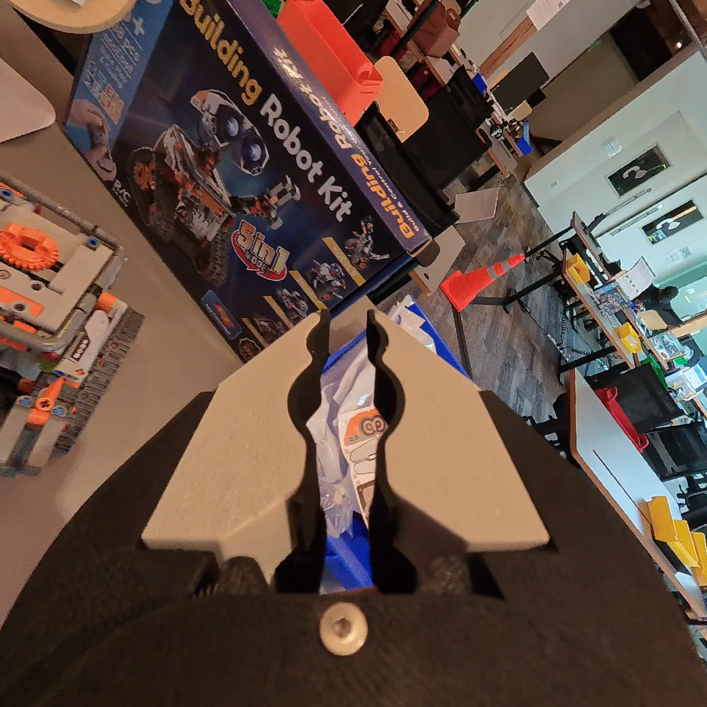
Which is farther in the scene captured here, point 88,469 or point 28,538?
point 88,469

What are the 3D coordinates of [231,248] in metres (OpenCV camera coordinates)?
(-0.113, -0.098, 0.370)

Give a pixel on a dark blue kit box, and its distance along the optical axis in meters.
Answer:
[243,196], 0.340 meters

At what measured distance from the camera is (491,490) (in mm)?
72

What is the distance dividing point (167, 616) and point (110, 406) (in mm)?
332

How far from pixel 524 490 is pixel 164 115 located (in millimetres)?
403

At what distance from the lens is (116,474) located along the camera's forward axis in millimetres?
73

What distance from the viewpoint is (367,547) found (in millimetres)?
397

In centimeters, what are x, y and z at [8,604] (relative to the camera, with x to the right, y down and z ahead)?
(-21.4, 15.5, 24.5)

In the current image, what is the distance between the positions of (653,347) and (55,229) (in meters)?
5.826

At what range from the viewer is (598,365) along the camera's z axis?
5.040 m

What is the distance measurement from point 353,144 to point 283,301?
145mm

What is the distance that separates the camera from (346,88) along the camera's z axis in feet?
5.002

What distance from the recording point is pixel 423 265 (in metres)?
1.644

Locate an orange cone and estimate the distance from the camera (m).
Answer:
[480, 278], 3.285 m

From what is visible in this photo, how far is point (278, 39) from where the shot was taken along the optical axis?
1.017 ft

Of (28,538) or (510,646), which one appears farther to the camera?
(28,538)

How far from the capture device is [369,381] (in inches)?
15.51

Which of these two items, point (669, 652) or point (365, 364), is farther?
point (365, 364)
